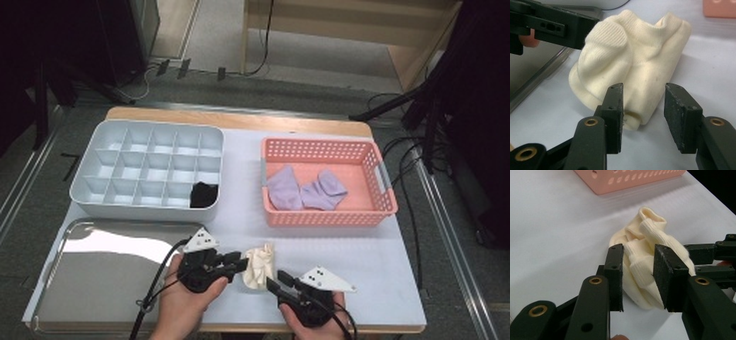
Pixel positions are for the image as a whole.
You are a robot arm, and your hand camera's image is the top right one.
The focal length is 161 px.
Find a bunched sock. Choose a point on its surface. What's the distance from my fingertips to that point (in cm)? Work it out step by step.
Where the fingertips would meet: at (644, 97), depth ≈ 11.2 cm
Bunched sock: at (634, 63), depth ≈ 11.5 cm
Ahead = object depth - fingertip depth = 11.5 - 11.2 = 0.3 cm
Right of the fingertips ≈ -0.7 cm
Down from the fingertips ≈ -2.5 cm
Distance = √(ahead² + right² + down²) = √(0.3² + (-0.7)² + (-2.5)²) = 2.6 cm
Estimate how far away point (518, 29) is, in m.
0.103
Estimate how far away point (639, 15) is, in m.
0.216
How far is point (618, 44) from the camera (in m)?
0.094
